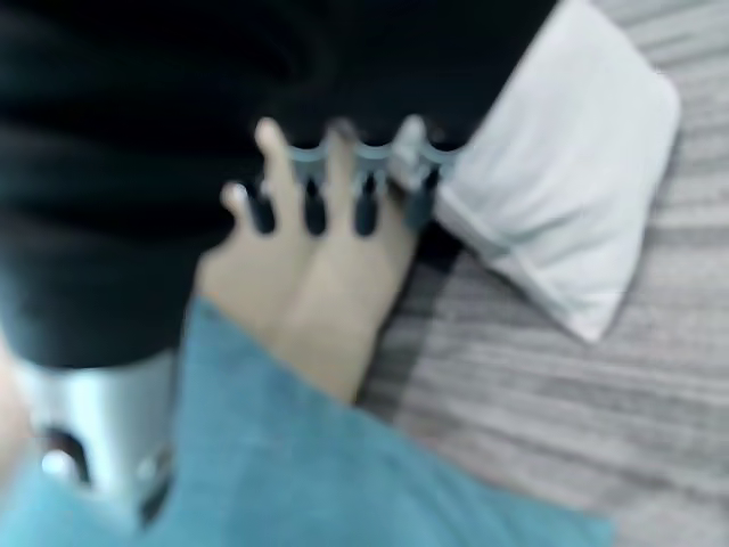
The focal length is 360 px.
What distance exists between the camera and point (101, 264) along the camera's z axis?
64mm

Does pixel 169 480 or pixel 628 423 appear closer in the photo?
pixel 169 480

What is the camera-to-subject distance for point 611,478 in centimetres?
29.4

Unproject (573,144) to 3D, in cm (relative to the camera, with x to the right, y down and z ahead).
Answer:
(20.4, -13.2, 32.5)

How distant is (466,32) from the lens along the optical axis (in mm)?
62

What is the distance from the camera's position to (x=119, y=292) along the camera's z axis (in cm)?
6.9

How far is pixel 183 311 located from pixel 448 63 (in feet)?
0.258

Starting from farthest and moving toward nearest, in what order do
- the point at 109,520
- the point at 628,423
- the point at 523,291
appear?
the point at 523,291, the point at 628,423, the point at 109,520

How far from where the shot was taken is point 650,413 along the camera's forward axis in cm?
29.5

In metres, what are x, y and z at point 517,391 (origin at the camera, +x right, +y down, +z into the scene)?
(0.175, 0.104, 0.372)

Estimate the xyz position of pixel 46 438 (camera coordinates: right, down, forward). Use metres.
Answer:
(-0.080, 0.039, 0.095)

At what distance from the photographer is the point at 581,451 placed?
0.315 metres

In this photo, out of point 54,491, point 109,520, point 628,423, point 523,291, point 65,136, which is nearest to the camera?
point 65,136

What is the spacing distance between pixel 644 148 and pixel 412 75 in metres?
0.382

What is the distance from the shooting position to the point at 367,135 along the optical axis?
9.4 centimetres

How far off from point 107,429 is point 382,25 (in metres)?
0.112

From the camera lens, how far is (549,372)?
1.179 ft

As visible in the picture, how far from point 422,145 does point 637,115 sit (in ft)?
1.164

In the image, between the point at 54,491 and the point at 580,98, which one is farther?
the point at 580,98

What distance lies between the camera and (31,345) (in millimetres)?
72

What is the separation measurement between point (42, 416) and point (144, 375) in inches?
1.05

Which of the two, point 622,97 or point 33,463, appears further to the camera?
point 622,97

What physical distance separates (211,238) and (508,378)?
0.385 m
